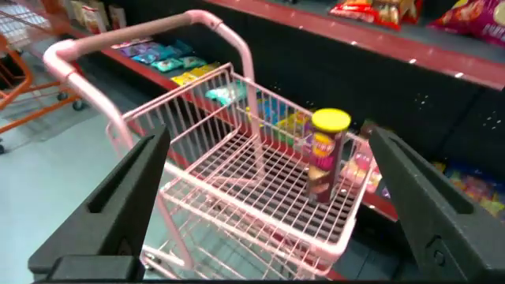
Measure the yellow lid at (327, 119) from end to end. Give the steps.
Actual span ≈ 7.0 cm
Edge pixels: (312, 119), (350, 119)
Span in the image = 350 − 312 = 38 px
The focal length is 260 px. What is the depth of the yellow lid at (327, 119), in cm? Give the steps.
Depth = focal length × actual span / span in the image = 260 × 7.0 / 38 = 47.9 cm
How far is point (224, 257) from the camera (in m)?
1.087
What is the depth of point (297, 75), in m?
1.063
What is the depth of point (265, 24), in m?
1.036
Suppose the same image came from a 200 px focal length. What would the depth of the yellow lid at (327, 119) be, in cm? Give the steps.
Depth = focal length × actual span / span in the image = 200 × 7.0 / 38 = 36.8 cm
